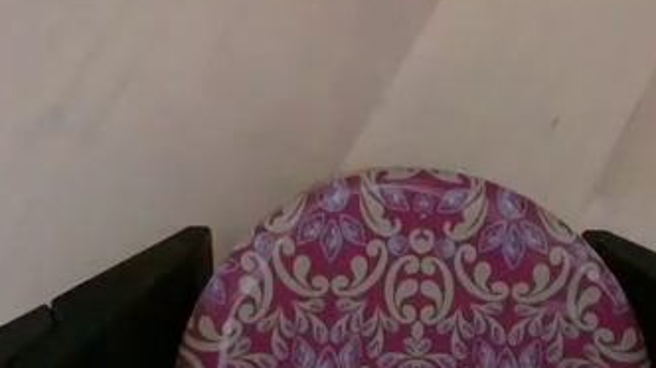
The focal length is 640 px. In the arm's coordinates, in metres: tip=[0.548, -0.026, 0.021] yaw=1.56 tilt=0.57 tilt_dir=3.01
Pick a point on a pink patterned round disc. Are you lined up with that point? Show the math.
Pink patterned round disc: at (417, 347)
Spot straight below the gripper: (392, 256)
Error right in the image ≈ -0.002 m
Error up in the image ≈ -0.012 m
Image right, in the arm's axes = (cos(yaw), sin(yaw)) = (cos(1.56), sin(1.56)) = (0.011, 1.000)
Image up, in the arm's axes = (-sin(yaw), cos(yaw)) = (-1.000, 0.011)
Move = error right × image right + error up × image up = -0.002 × (0.011, 1.000) + (-0.012) × (-1.000, 0.011) = (0.012, -0.002) m
Goal = tip + move = (0.548, -0.026) + (0.012, -0.002) = (0.560, -0.028) m
Distance to move = √(0.012² + (-0.002)²) = 0.012 m
Lined up (within 0.02 m)? 0.012 < 0.02, so yes
